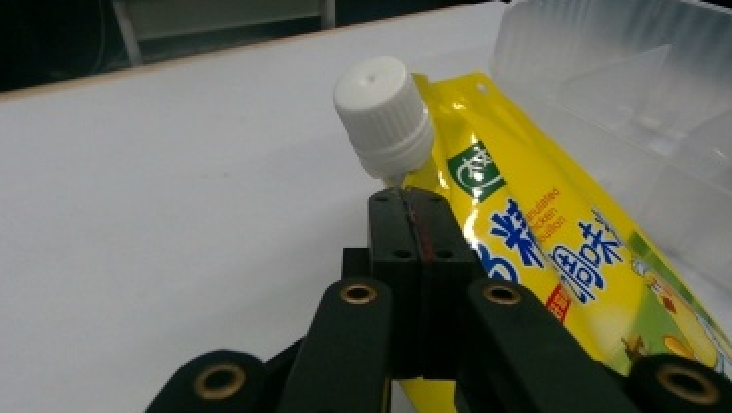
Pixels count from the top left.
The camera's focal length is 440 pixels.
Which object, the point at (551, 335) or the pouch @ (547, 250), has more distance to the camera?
The pouch @ (547, 250) sits farther back.

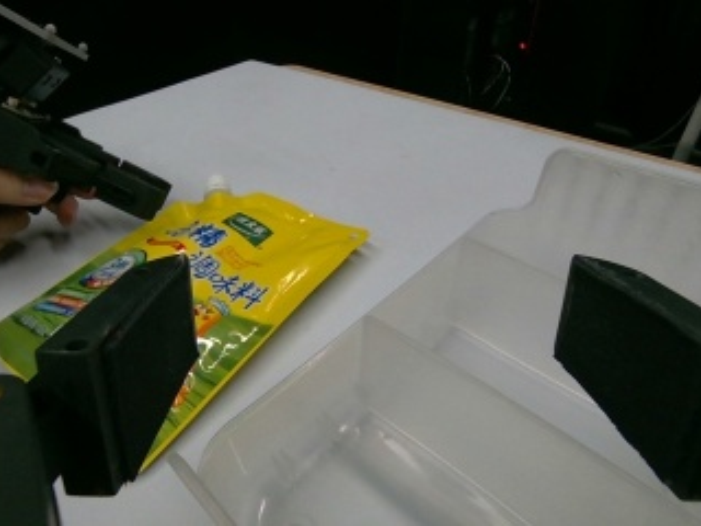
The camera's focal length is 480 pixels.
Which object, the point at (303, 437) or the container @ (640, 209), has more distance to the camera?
The container @ (640, 209) sits farther back.

